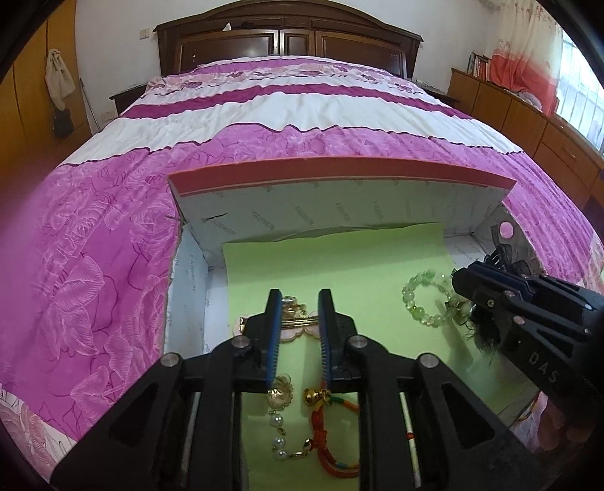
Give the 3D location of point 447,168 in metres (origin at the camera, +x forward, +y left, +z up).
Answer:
(0.126, -0.099, 0.049)

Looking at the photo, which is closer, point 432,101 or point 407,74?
point 432,101

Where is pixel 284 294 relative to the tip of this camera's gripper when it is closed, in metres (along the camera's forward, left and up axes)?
(0.025, 0.009, -0.001)

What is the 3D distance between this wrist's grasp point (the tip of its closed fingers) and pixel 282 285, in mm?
31

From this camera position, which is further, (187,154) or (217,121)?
(217,121)

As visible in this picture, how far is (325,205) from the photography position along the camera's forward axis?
142 millimetres

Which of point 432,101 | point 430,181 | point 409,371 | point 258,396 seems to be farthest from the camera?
point 432,101

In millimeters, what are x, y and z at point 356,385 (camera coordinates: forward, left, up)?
(62, -19, -46)

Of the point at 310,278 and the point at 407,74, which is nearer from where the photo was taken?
the point at 310,278

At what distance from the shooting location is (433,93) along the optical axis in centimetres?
131.2

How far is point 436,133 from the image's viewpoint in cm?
42.8

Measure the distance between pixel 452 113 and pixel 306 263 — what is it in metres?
1.042

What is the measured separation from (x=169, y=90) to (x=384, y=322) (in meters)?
1.123

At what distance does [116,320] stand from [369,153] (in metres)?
0.340

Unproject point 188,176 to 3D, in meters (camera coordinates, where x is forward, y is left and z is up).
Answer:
(0.103, 0.055, 0.033)

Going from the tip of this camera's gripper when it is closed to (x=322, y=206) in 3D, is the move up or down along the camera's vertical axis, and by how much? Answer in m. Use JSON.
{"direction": "up", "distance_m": 0.057}

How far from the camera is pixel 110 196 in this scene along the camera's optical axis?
0.219 meters

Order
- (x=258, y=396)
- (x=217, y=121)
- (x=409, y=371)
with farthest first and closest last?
(x=217, y=121), (x=258, y=396), (x=409, y=371)

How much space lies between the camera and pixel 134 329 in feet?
0.408

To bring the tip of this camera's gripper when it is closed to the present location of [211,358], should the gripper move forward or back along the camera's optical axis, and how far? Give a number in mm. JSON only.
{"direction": "back", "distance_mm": 64}

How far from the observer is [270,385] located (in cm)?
6.6

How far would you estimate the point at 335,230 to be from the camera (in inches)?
6.46

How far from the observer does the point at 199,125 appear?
390 millimetres

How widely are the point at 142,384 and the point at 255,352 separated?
41mm

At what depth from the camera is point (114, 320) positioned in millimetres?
130

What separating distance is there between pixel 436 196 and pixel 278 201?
0.116 meters

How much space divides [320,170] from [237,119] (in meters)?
0.332
